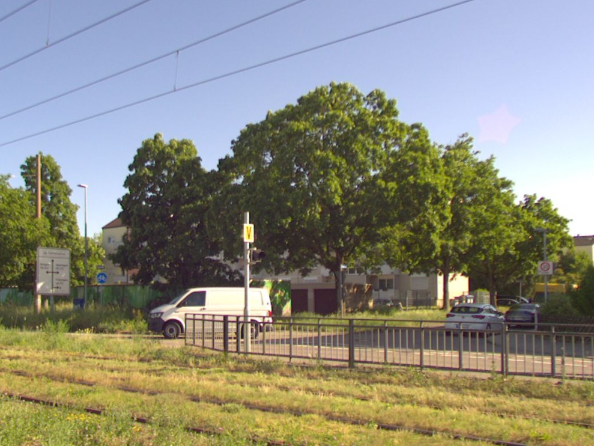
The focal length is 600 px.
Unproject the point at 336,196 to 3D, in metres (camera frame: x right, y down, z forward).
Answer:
(1.75, -1.16, 28.70)

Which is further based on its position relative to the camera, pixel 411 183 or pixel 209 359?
pixel 411 183

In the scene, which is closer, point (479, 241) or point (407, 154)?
point (407, 154)

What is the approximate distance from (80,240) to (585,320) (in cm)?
3486

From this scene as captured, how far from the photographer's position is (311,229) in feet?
95.2

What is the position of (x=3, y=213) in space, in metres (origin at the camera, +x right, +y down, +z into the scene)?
(-18.97, -0.75, 36.75)

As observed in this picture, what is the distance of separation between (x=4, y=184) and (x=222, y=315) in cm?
2260

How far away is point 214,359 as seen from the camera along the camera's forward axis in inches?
623

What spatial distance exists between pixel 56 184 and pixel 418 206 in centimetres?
2837

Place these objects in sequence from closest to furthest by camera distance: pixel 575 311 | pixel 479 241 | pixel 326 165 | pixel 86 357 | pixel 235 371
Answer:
pixel 235 371 < pixel 86 357 < pixel 575 311 < pixel 326 165 < pixel 479 241

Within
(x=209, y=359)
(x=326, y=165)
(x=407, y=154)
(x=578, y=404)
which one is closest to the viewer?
(x=578, y=404)

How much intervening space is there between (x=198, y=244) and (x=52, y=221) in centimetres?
1642

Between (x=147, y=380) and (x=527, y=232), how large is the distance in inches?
2153

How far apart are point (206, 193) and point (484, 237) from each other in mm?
23138

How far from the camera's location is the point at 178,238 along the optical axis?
1295 inches

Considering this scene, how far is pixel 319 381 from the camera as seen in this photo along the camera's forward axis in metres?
11.2

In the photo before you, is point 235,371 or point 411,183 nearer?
point 235,371

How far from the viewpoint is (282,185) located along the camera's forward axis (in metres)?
30.2

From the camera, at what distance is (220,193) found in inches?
1347

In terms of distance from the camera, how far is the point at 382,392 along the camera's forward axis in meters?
10.4

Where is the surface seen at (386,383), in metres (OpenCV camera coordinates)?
(1.55, 2.76, 10.79)

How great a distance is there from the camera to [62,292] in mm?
31841

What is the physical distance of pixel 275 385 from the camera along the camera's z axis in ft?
35.0
